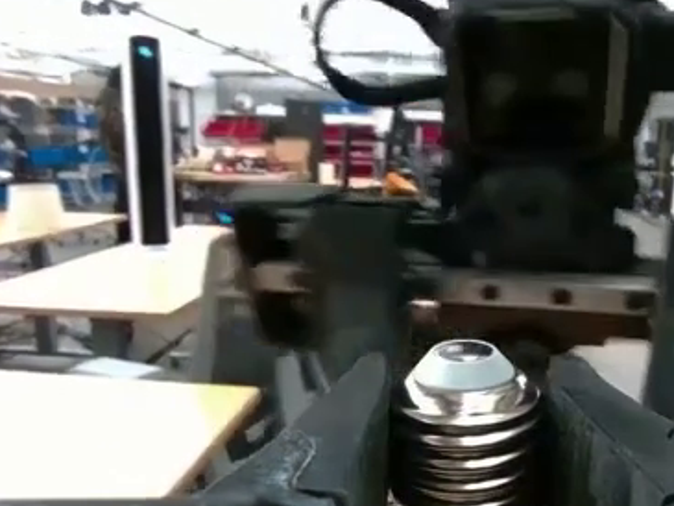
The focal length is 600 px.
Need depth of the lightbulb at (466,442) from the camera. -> Roughly 85 mm.
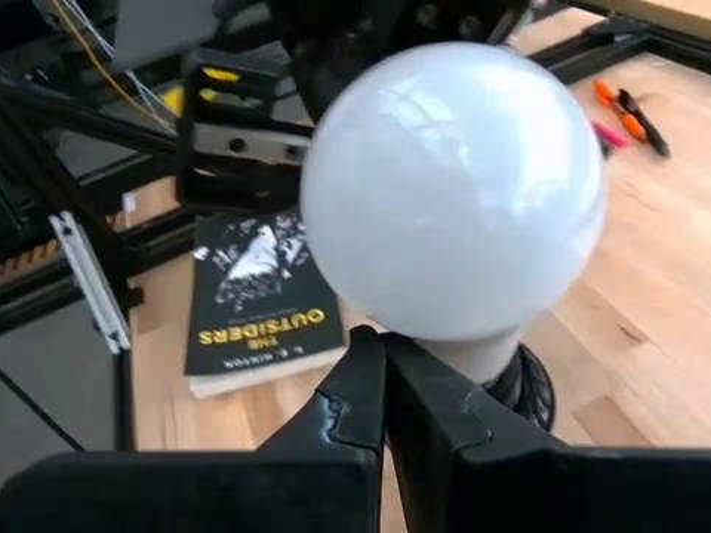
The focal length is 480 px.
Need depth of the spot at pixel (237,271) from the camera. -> Roughly 482 mm.
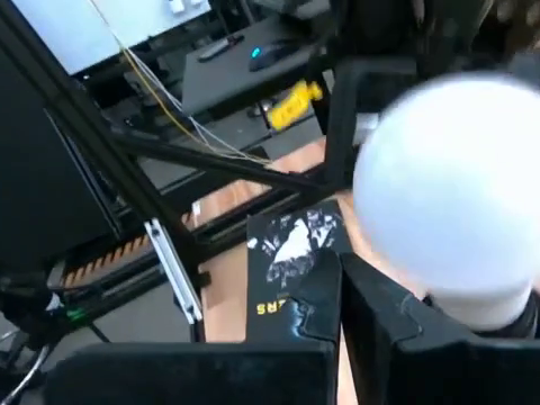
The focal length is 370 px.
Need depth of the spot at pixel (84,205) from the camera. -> Roughly 2348 mm.
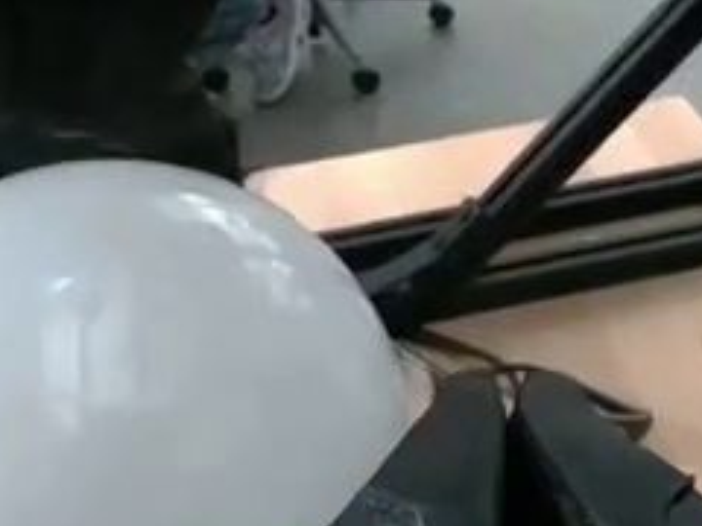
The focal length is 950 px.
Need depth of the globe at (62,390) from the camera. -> Roughly 99 mm.
